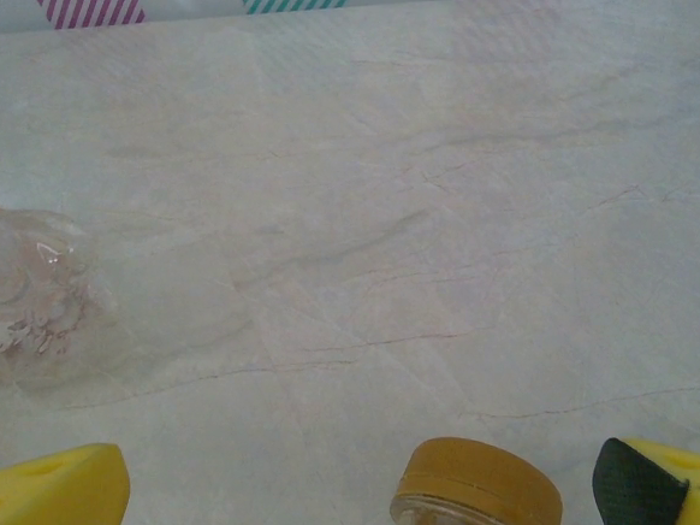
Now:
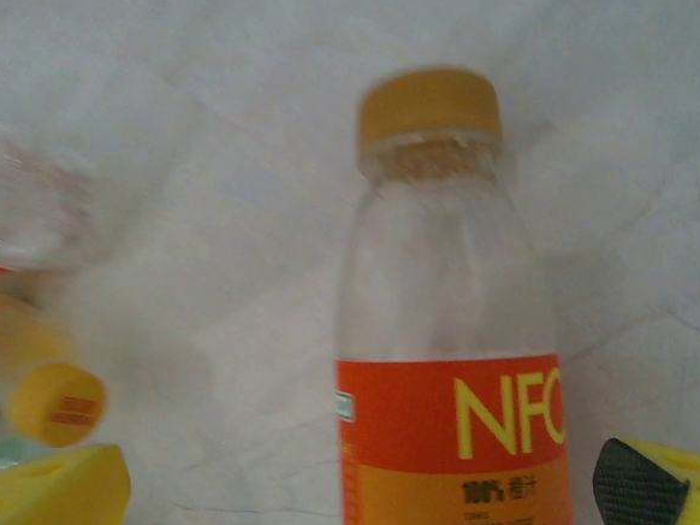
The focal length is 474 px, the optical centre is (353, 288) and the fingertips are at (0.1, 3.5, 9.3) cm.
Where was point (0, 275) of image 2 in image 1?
out of view
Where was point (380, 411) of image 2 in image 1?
out of view
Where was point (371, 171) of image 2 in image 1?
[400, 516]
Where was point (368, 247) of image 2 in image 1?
out of view
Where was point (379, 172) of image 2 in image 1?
out of view
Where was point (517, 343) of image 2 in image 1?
out of view
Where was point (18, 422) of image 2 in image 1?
out of view
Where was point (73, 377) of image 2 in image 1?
out of view
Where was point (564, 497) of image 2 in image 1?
out of view
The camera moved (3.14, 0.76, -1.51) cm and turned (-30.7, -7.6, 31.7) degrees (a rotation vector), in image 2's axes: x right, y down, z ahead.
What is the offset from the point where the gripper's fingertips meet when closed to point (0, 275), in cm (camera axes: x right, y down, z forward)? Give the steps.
In image 1: out of view, so can't triangulate
Estimated depth ≈ 21.0 cm
Right of the camera ≈ -15.9 cm
Down from the camera ≈ -0.6 cm
Offset = (right, down, depth) - fingertips = (-15.9, -0.6, 21.0) - (0.1, 3.5, 9.3) = (-16.0, -4.1, 11.7) cm
Between the fingers? no
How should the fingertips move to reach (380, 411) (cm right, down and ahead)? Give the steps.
In image 1: out of view, so can't triangulate
Estimated depth ≈ 10.4 cm
Right of the camera = (x - centre x) * depth / focal length = (380 - 353) * 10.4 / 474 = 0.6 cm
Down from the camera = (y - centre y) * depth / focal length = (411 - 288) * 10.4 / 474 = 2.7 cm
Offset = (right, down, depth) - fingertips = (0.6, 2.7, 10.4) - (0.1, 3.5, 9.3) = (0.5, -0.8, 1.1) cm
Between the fingers? maybe
